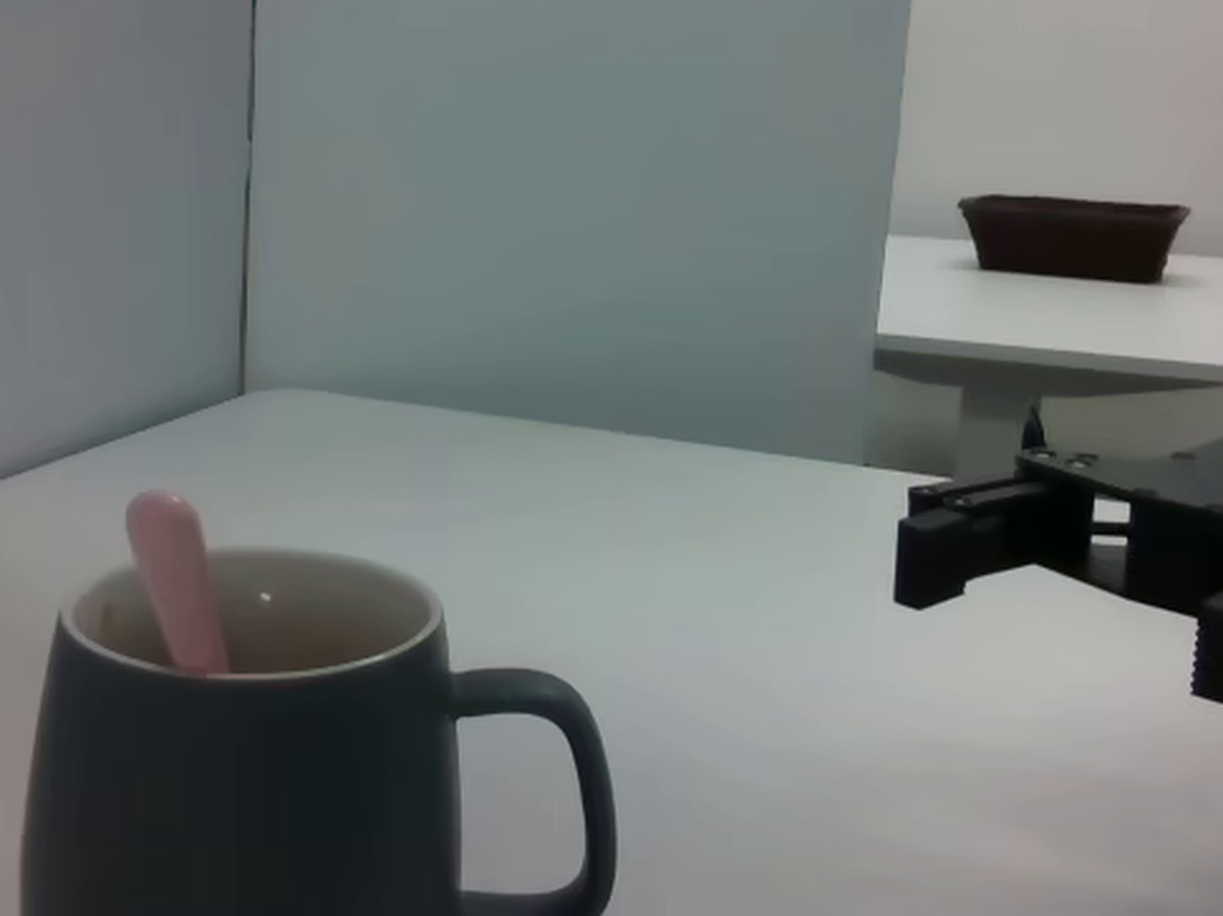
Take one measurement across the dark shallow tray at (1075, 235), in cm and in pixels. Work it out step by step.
Physical size ≈ 24.4 cm
Edges: (970, 232), (1171, 245)
Size in pixels = sqrt((1171 - 970)^2 + (245 - 232)^2) = 201 px
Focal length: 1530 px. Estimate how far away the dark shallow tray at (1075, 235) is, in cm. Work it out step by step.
Depth = focal length * physical size / size in pixels = 1530 * 24.4 / 201 = 185.7 cm
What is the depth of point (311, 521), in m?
0.684
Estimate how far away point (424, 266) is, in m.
0.927
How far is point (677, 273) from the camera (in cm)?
90.6
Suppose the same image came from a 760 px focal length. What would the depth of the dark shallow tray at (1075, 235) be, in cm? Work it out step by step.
Depth = focal length * physical size / size in pixels = 760 * 24.4 / 201 = 92.3 cm
